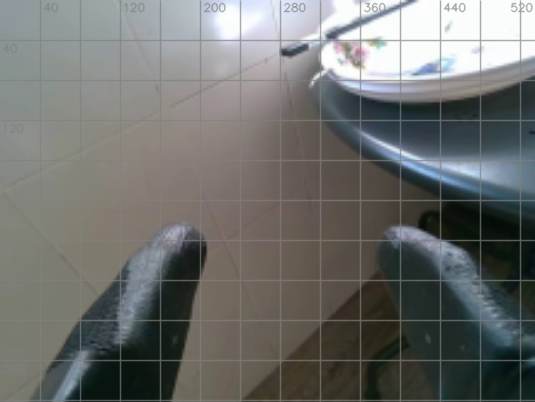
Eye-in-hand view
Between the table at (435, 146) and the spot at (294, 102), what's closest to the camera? the table at (435, 146)
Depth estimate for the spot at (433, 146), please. 0.251 meters
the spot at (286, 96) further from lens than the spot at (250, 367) no
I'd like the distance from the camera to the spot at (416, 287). 0.081 meters
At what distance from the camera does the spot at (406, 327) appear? 0.086 meters
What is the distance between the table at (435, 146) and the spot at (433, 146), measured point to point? 0.001 meters
